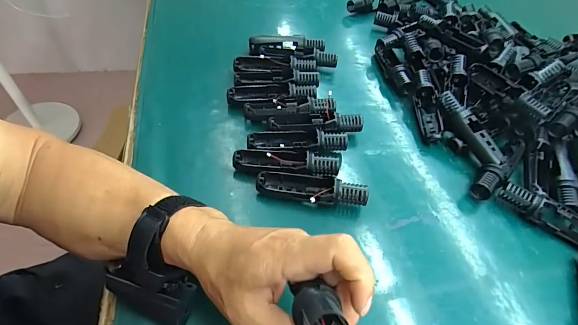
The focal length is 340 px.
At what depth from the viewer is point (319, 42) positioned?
556 millimetres

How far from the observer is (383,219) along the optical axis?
379 mm

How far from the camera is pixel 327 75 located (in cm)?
55.7

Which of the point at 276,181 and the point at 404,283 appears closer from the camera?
the point at 404,283

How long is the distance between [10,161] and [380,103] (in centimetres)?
44.0

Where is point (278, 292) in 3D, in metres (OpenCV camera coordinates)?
(-0.007, 0.089, 0.234)

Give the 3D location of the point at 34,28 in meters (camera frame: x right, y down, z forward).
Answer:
(-1.127, -0.593, 1.517)

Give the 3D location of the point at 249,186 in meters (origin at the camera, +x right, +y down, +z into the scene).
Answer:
(-0.046, 0.028, 0.402)

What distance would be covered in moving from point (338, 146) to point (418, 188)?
10.8cm

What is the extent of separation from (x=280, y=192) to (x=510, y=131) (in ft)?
1.098

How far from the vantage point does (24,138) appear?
309mm

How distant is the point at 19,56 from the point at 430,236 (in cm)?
190.4

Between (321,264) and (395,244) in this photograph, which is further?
(395,244)

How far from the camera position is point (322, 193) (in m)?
0.372

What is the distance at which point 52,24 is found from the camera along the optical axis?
1.512 metres

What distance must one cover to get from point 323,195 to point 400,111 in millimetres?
220

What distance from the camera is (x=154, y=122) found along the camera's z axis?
0.439m

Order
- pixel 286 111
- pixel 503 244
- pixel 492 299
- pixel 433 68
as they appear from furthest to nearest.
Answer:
1. pixel 433 68
2. pixel 286 111
3. pixel 503 244
4. pixel 492 299

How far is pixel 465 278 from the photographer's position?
0.344m

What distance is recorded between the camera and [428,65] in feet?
1.732

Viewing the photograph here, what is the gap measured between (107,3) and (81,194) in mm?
1442

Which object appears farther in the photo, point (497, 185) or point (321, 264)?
point (497, 185)

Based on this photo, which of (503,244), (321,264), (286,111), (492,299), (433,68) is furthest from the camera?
(433,68)
